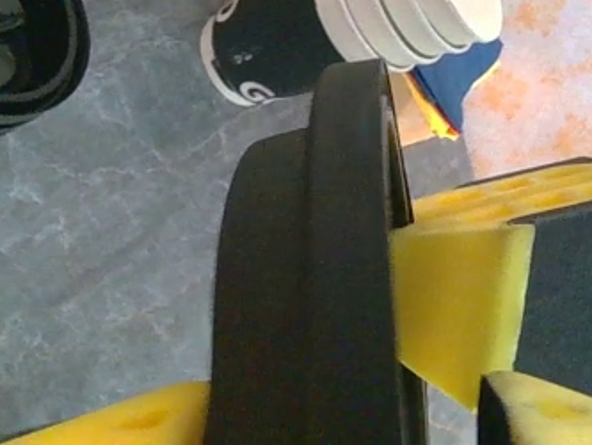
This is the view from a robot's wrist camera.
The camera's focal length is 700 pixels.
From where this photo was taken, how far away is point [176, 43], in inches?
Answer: ~16 inches
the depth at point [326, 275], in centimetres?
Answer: ~7 centimetres
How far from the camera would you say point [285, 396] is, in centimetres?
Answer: ~8 centimetres
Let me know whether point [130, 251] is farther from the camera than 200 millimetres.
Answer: yes
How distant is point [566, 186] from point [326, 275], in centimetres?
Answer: ~9 centimetres
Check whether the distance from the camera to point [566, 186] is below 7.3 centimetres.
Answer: no
